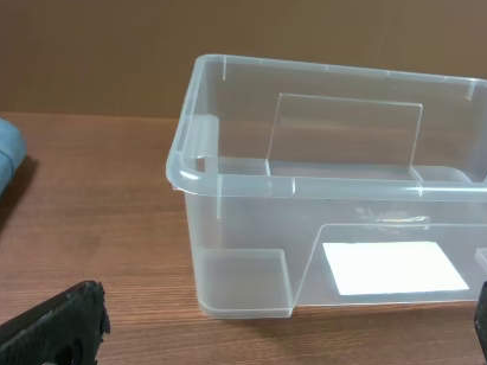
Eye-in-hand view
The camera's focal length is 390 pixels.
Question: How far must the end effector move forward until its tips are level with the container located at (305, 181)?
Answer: 13.0 cm along the approach axis.

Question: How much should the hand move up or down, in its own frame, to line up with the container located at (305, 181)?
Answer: It's 3.8 cm down in the gripper's frame.

